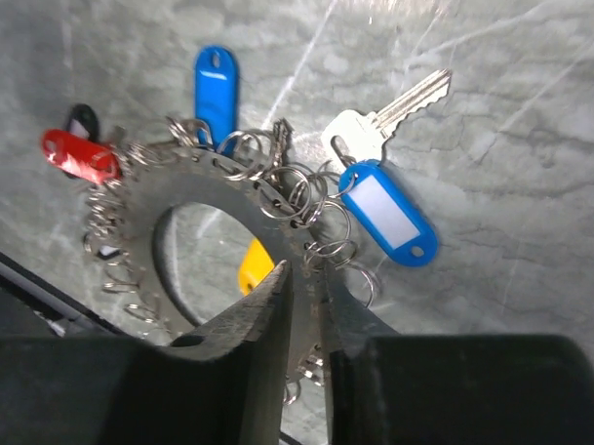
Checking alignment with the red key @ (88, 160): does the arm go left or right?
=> left
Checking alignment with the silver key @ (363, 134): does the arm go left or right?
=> right
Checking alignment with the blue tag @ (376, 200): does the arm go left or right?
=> right
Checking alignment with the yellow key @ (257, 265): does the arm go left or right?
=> left
